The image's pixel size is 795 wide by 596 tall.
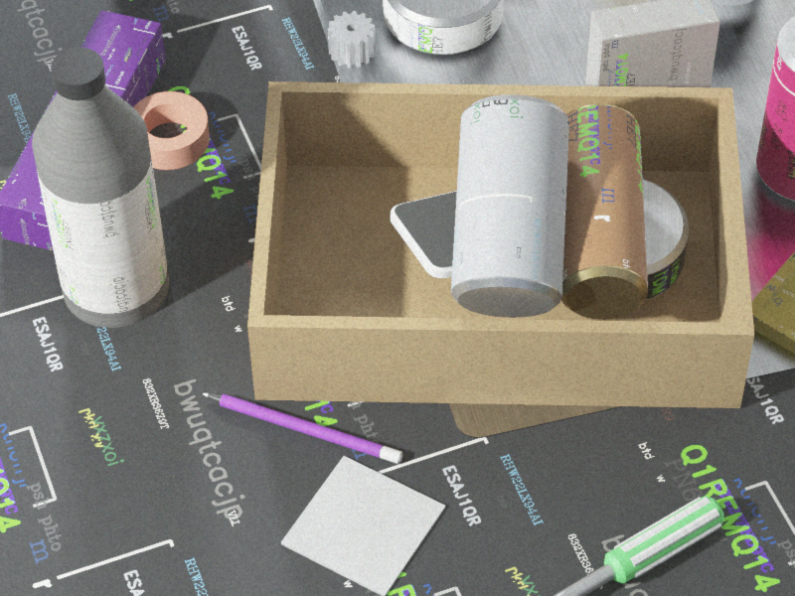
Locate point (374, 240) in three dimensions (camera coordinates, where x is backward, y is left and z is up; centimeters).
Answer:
(-145.3, 1.5, 3.7)

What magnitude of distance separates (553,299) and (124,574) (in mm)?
299

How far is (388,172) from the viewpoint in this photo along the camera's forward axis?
58.65 inches

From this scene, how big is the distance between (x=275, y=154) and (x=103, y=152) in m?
0.141

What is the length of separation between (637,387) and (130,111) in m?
0.349

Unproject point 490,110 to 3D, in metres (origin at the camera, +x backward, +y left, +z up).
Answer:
(-1.331, -0.056, 0.112)

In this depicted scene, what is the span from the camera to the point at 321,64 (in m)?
1.558

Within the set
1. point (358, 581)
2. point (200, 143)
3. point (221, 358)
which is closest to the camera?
point (358, 581)

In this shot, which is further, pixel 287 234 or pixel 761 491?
pixel 287 234

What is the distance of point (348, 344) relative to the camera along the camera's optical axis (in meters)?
1.331

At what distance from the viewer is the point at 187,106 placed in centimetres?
150.8

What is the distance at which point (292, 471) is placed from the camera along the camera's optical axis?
1.348 m

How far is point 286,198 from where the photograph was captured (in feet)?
4.844

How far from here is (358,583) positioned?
1.299 m

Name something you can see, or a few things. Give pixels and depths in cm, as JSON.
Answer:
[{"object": "tile", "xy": [364, 525], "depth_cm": 132.1}, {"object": "pen", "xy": [307, 427], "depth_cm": 135.9}]

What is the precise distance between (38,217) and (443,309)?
0.268m

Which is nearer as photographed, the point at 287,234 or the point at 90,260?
the point at 90,260

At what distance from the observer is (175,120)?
1.523 metres
